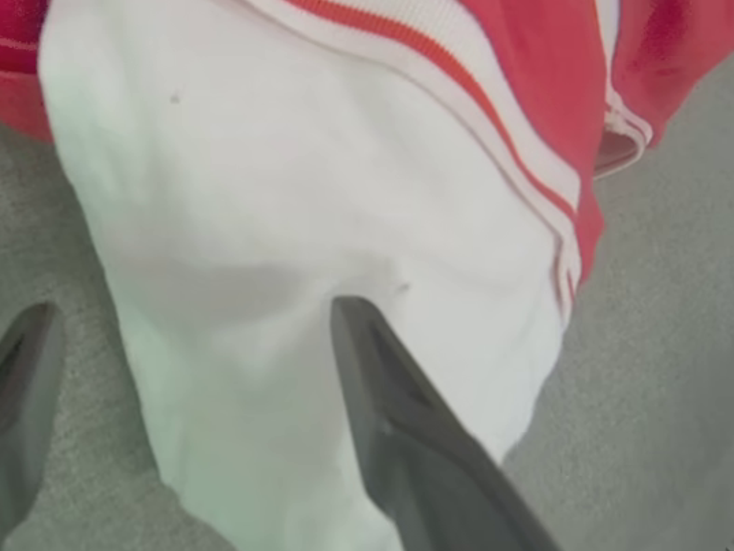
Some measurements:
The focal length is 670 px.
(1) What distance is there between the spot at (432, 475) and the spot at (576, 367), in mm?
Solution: It comes to 198 mm.
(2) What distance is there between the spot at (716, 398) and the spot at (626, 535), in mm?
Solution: It comes to 87 mm.
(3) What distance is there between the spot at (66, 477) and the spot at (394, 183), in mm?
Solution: It comes to 92 mm.
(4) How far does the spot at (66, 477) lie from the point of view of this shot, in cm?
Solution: Approximately 13.9 cm.
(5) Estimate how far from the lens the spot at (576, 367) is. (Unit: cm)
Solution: Approximately 26.6 cm.
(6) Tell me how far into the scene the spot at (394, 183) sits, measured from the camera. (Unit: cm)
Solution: Around 12.4 cm.
